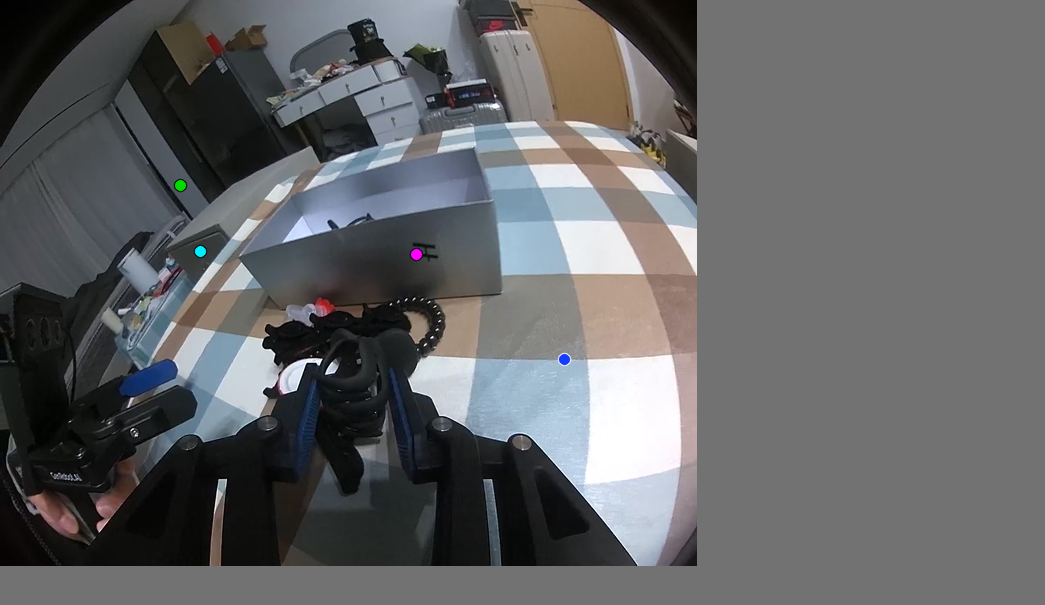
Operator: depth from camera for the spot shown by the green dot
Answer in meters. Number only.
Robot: 2.338
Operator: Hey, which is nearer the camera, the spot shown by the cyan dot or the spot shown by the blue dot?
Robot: spot shown by the blue dot
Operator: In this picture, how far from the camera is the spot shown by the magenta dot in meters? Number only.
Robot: 0.145
